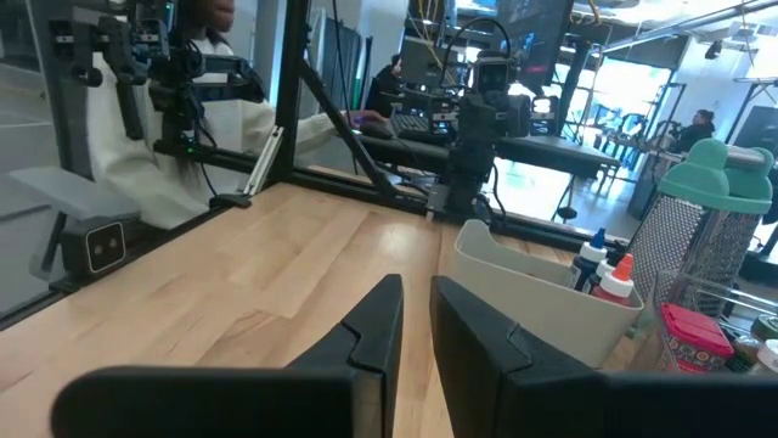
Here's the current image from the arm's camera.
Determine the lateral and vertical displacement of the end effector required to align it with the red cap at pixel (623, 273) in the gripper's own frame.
Move the gripper 8.8in to the right and 5.0in down.
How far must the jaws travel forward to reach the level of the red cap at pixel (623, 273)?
Around 9.8in forward.
